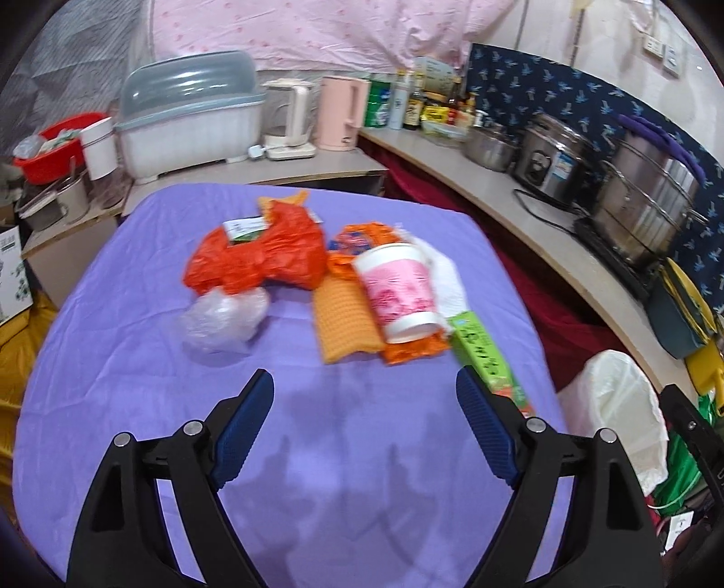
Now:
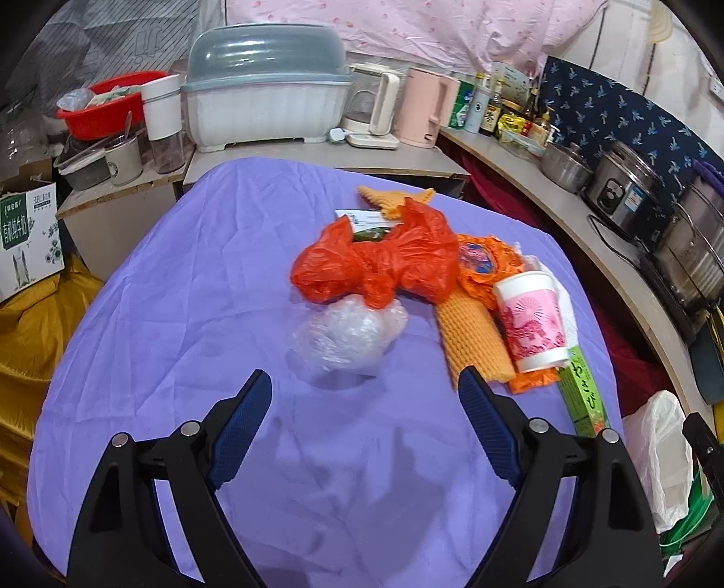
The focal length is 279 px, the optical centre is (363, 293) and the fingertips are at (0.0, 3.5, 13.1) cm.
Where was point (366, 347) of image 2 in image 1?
[222, 324]
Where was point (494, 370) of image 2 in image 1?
[356, 341]
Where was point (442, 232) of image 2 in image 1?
[301, 225]
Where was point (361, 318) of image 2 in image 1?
[218, 302]
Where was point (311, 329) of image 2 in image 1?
[184, 315]
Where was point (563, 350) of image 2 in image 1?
[427, 315]
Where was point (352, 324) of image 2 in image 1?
[211, 307]
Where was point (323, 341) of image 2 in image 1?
[186, 321]
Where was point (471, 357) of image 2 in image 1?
[337, 331]
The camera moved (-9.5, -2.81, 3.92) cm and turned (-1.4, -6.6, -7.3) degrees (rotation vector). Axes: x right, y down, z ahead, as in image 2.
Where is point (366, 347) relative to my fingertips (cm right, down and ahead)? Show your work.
Same point in image 1: (222, 324)
Lens distortion: too large to triangulate
Depth ≈ 18.6 cm
Right of the camera = (x - centre x) × depth / focal length = (366 - 363) × 18.6 / 279 = 0.2 cm
Down from the camera = (y - centre y) × depth / focal length = (347 - 293) × 18.6 / 279 = 3.6 cm
From the fingertips = (right, down, depth) - fingertips = (0.2, 3.6, 18.6) - (0.0, 3.5, 13.1) = (0.2, 0.1, 5.5) cm
Would the fingertips close on that exact spot? no
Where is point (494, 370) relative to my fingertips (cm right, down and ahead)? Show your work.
Same point in image 1: (356, 341)
Lens distortion: too large to triangulate
Depth ≈ 21.7 cm
Right of the camera ≈ 11.4 cm
Down from the camera ≈ 6.7 cm
From the fingertips = (right, down, depth) - fingertips = (11.4, 6.7, 21.7) - (0.0, 3.5, 13.1) = (11.4, 3.2, 8.6) cm
Would the fingertips close on that exact spot? no
